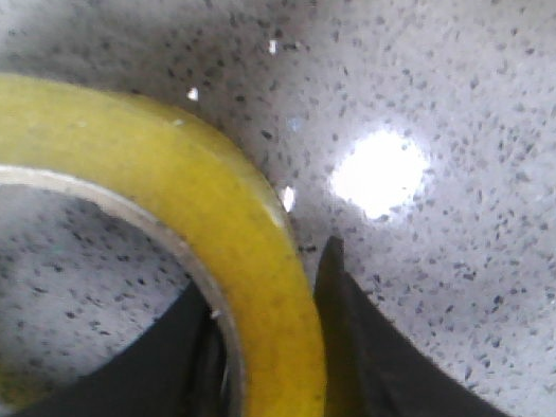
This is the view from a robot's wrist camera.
<question>Figure out whether the spot at pixel [488, 198] or the spot at pixel [156, 391] is nearer the camera. Use a full sentence.</question>
<answer>Checking the spot at pixel [156, 391] against the spot at pixel [488, 198], the one with less depth is the spot at pixel [156, 391].</answer>
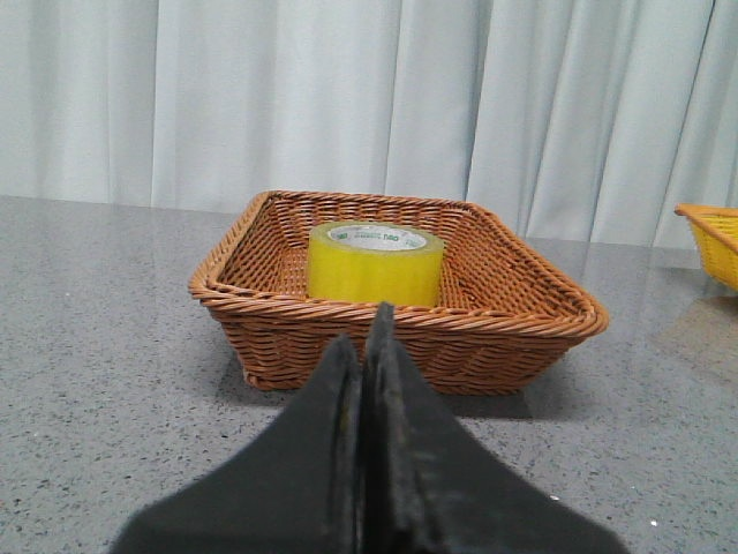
<question>Figure out whether the spot at pixel [405, 36] or the spot at pixel [691, 398] is nearer the camera. Use a full sentence.</question>
<answer>Checking the spot at pixel [691, 398] against the spot at pixel [405, 36], the one with less depth is the spot at pixel [691, 398].</answer>
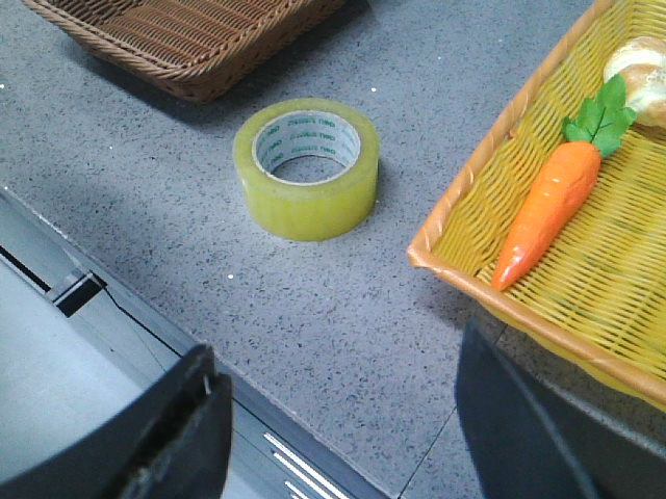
<question>Figure out whether the spot at pixel [105, 128] or the spot at pixel [510, 384] is nearer the camera. Use a full sentence.</question>
<answer>Checking the spot at pixel [510, 384] against the spot at pixel [105, 128], the one with less depth is the spot at pixel [510, 384].</answer>
